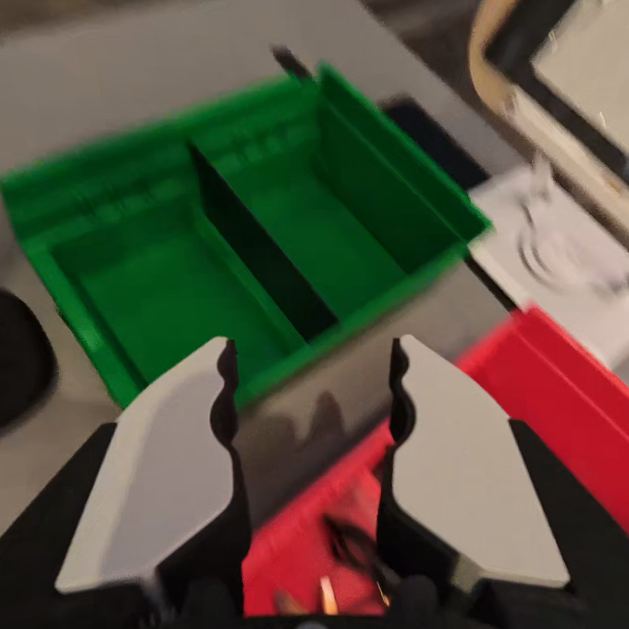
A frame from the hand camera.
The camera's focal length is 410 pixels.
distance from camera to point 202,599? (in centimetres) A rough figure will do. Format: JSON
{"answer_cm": 5}
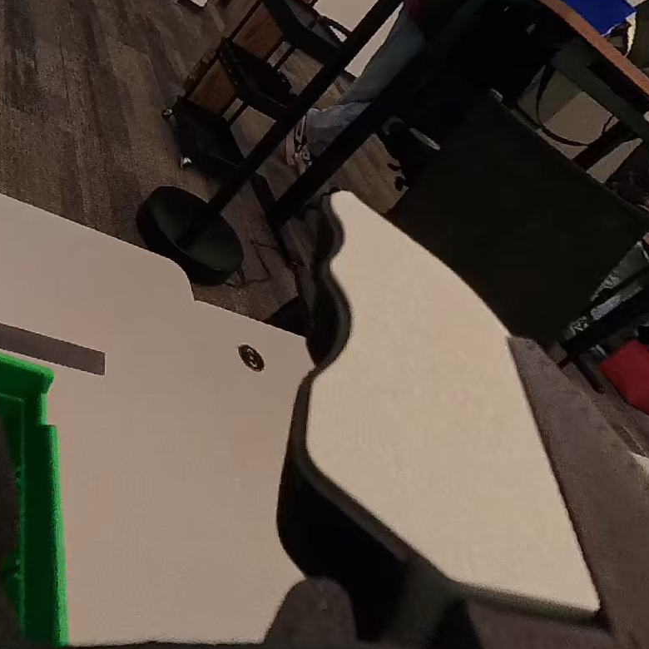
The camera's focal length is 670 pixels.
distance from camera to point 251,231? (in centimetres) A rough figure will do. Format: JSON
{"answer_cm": 254}
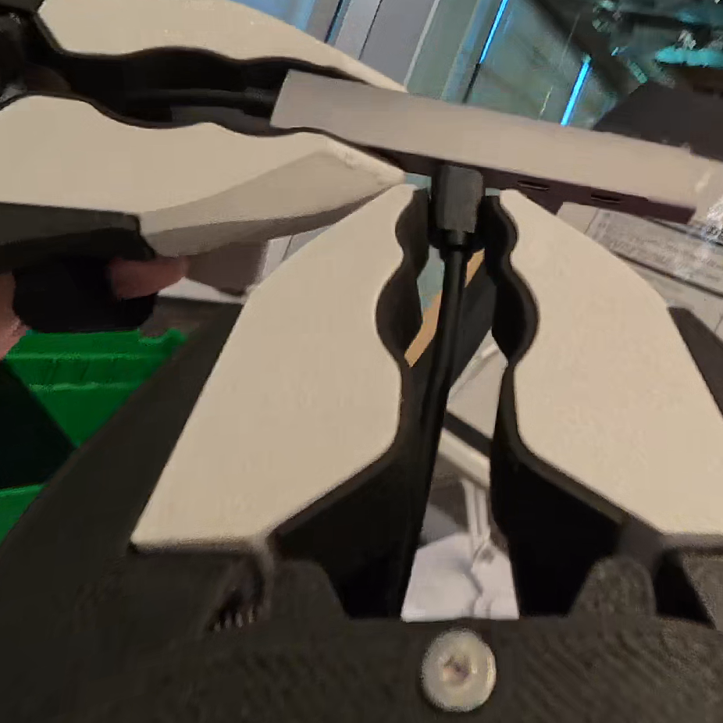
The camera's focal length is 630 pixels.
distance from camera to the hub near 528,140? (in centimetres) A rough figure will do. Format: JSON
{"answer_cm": 14}
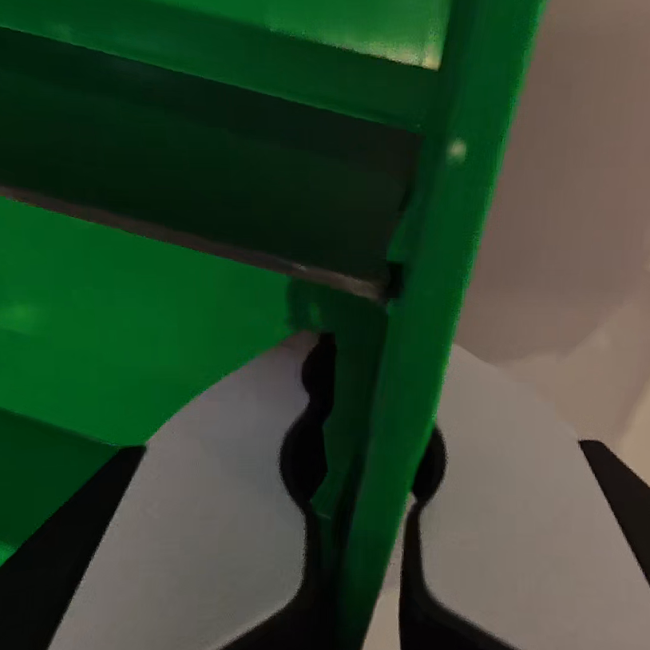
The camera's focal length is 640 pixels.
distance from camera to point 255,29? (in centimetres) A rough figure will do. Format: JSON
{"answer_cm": 14}
